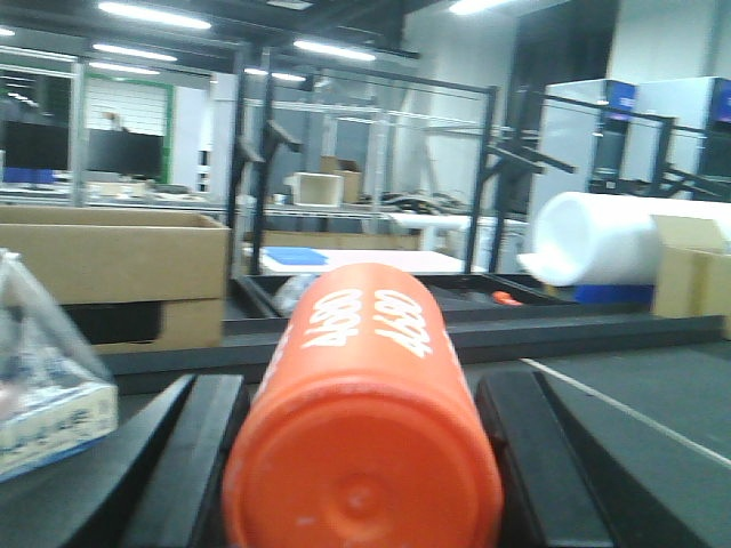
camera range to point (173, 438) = 8.8 centimeters
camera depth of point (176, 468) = 8.2 centimeters
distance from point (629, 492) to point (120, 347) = 104.4 centimeters
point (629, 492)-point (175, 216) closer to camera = Point (629, 492)
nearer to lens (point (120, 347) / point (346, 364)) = Point (346, 364)
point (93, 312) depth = 97.0 centimeters
